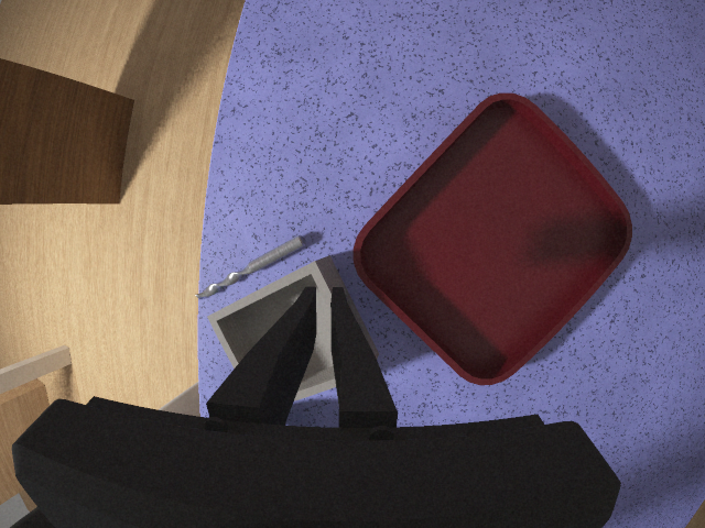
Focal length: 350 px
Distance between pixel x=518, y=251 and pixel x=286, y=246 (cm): 14.0
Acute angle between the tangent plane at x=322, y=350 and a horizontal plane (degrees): 0
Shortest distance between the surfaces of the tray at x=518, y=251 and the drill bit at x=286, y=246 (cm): 3.3
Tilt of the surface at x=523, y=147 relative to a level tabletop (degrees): 0
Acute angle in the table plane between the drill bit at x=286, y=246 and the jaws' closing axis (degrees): 27
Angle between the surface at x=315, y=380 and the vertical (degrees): 1
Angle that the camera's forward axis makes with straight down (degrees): 13
